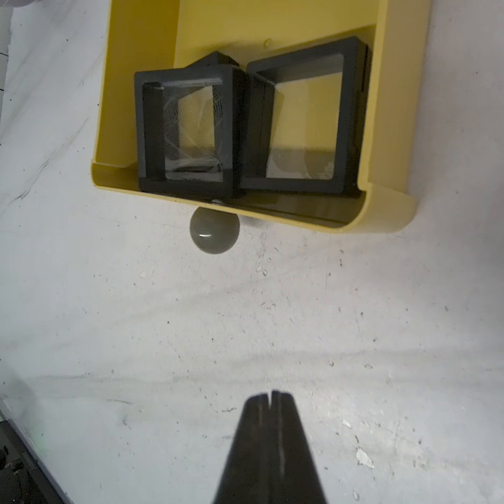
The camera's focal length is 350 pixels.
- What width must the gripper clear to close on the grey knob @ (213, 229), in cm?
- Approximately 2.8 centimetres.
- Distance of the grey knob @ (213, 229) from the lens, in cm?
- Approximately 19.0 centimetres.
